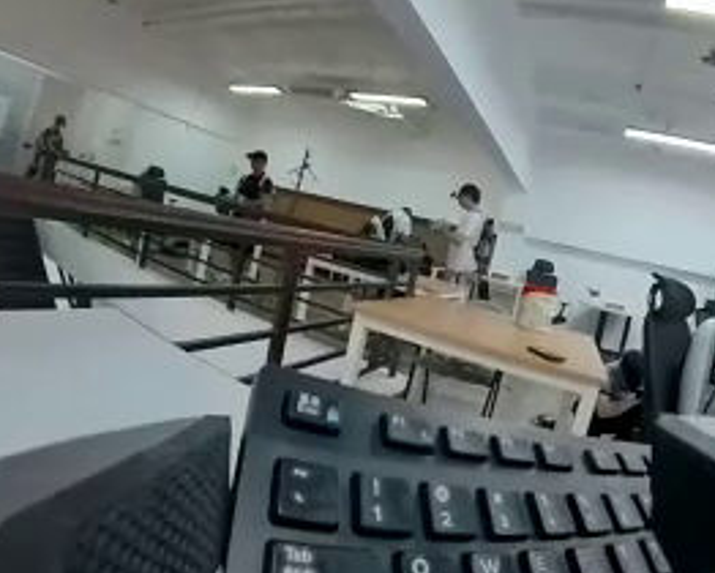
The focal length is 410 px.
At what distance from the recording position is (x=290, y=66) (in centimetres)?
598.5

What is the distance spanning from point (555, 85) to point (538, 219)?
1.949m

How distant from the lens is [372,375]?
2741 mm

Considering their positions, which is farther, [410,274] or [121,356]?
[410,274]

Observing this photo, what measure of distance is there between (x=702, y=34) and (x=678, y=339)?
128.58 inches

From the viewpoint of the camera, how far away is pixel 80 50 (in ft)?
16.674

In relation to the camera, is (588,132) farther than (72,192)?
Yes

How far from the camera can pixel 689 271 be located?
4.417m

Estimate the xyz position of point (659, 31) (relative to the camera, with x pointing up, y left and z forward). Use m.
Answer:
(2.283, -2.635, 2.630)

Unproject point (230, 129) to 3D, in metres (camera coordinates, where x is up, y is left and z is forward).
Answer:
(2.587, 2.217, 6.735)

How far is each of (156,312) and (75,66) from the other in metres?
4.290

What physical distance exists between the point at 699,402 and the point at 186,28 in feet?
23.587

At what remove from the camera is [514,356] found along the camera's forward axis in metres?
1.318

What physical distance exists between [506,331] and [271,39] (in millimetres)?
5491

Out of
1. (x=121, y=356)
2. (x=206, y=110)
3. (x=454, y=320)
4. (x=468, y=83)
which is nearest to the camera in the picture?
(x=121, y=356)

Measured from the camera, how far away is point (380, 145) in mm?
6344

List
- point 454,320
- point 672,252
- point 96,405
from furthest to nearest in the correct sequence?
point 672,252 > point 454,320 > point 96,405

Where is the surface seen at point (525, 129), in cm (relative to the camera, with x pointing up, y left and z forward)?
(191.6, -201.0, 450.7)

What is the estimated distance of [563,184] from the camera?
526.4 cm

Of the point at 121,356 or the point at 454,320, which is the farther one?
the point at 454,320

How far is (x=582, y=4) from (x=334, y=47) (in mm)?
3412

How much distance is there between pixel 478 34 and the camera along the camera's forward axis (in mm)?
2360

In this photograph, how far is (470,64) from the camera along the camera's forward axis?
7.805 feet
